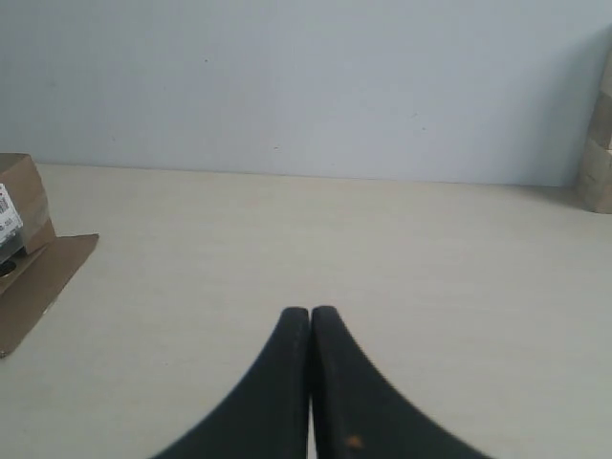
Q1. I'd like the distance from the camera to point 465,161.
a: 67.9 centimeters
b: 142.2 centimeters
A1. a

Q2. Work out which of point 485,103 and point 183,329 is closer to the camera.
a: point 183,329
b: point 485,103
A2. a

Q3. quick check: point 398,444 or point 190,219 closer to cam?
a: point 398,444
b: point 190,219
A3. a

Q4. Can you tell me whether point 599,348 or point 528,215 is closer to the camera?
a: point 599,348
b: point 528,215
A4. a

